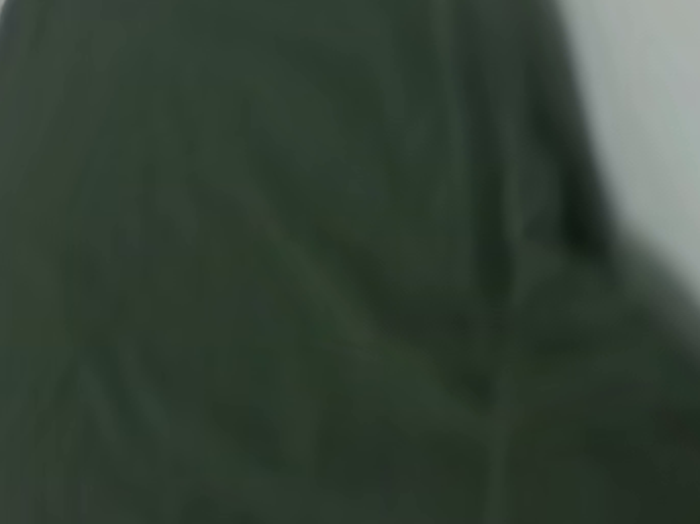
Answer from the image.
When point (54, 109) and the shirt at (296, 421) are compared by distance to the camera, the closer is the shirt at (296, 421).
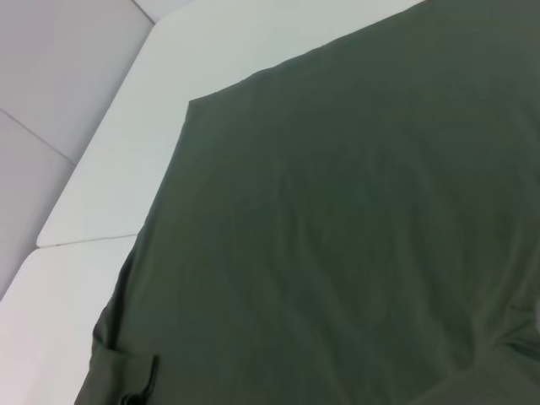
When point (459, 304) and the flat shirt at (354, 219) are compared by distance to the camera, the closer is point (459, 304).
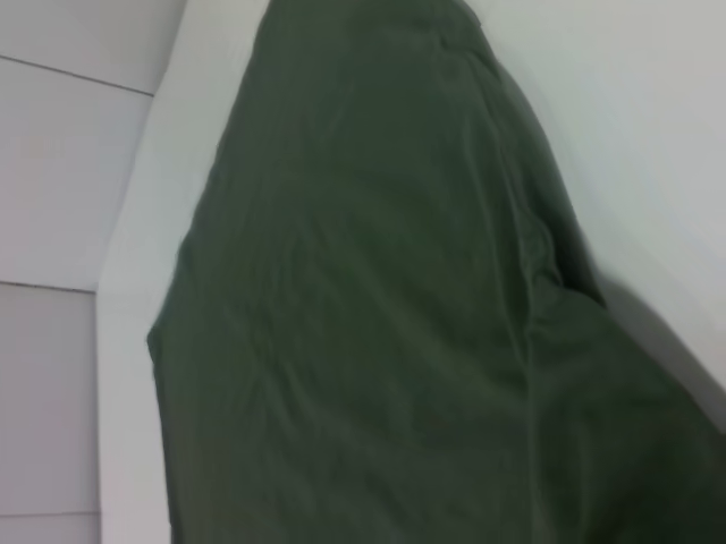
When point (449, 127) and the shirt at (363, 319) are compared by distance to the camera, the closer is point (449, 127).
